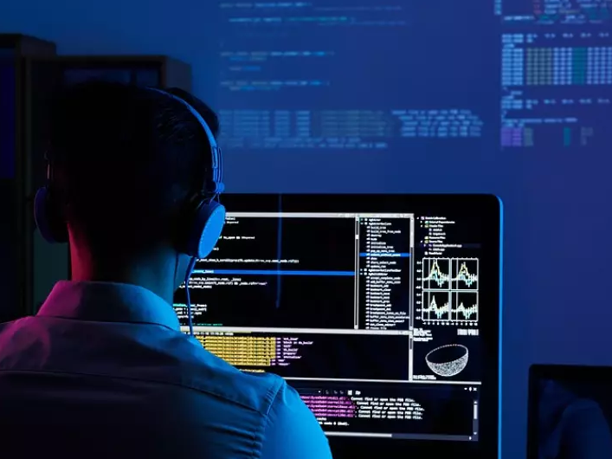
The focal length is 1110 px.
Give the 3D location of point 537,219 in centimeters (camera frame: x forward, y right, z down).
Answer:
(333, 69, -3)

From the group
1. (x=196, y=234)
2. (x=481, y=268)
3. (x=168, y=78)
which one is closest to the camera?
(x=196, y=234)

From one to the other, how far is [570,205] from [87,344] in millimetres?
2352

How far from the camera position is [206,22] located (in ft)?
11.2

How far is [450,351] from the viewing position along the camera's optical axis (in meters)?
2.00

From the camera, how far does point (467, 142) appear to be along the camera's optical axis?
3.34 metres

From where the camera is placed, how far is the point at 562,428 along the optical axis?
198 cm

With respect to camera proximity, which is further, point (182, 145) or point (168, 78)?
point (168, 78)

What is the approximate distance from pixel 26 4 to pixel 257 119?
83 centimetres

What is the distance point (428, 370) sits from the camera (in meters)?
2.01

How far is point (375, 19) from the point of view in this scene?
3.36 meters

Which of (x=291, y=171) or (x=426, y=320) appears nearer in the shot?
(x=426, y=320)

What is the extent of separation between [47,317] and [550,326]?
2308mm

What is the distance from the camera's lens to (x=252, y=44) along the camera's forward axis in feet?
11.2

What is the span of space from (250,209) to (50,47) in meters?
1.58

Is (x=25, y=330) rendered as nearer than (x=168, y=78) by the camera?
Yes

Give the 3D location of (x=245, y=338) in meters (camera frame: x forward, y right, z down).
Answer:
(2.04, -0.11, 0.20)

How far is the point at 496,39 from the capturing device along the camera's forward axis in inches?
131

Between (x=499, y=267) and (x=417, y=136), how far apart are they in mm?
1405

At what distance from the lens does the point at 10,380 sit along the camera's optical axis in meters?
1.19

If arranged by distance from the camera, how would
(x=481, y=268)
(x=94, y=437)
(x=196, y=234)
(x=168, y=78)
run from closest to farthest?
(x=94, y=437), (x=196, y=234), (x=481, y=268), (x=168, y=78)

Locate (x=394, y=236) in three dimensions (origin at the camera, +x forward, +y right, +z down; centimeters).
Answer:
(203, 16, 1)

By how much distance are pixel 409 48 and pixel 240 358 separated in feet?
5.22
